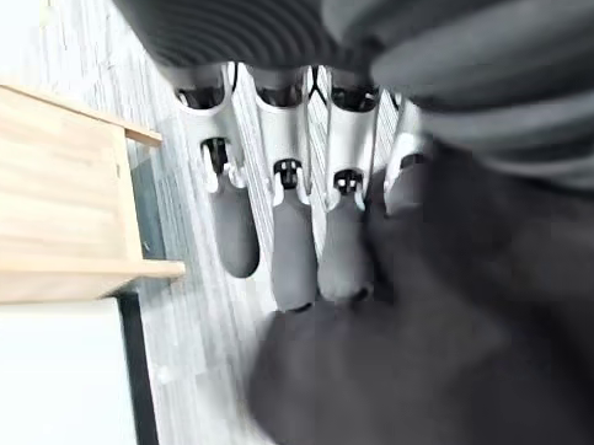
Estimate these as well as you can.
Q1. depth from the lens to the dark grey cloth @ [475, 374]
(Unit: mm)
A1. That's 87 mm.

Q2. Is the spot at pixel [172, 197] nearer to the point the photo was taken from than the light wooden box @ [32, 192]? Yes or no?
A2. No

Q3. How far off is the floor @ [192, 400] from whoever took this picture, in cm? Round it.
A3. I'd estimate 86 cm.

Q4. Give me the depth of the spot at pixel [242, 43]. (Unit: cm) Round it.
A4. Around 8 cm.

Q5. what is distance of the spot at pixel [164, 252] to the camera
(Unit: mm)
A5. I'd say 937 mm.

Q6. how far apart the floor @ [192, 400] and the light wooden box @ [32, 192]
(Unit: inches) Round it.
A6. roughly 21 in

